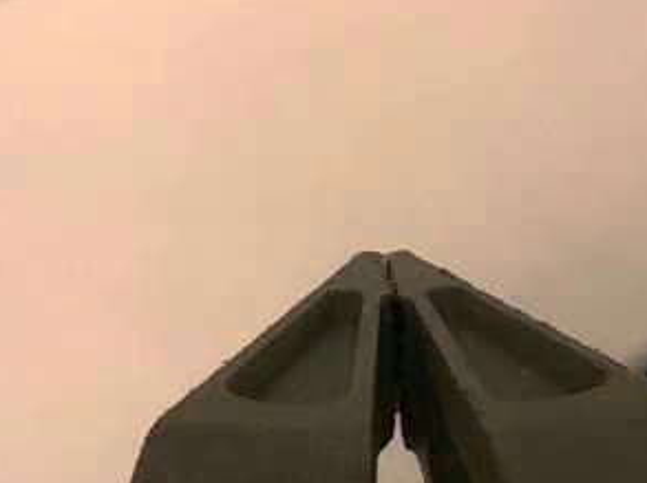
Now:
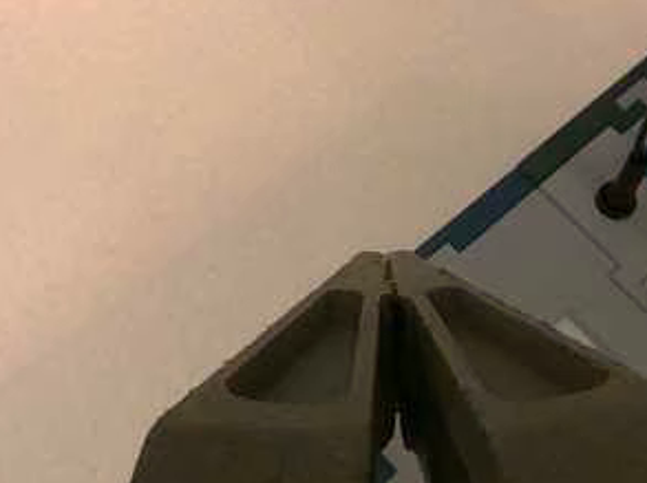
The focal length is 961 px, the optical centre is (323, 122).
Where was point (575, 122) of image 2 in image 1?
out of view
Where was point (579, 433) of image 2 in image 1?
on the gripper
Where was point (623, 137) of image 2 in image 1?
out of view
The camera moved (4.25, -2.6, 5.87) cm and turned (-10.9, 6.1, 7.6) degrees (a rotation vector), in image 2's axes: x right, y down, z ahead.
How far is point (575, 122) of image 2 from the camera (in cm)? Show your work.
Match in image 1: out of view, so can't triangulate
Estimated depth: about 35.0 cm
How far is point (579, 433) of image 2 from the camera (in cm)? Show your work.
Match in image 1: it moves with the camera, so can't triangulate
Estimated depth: about 8.0 cm
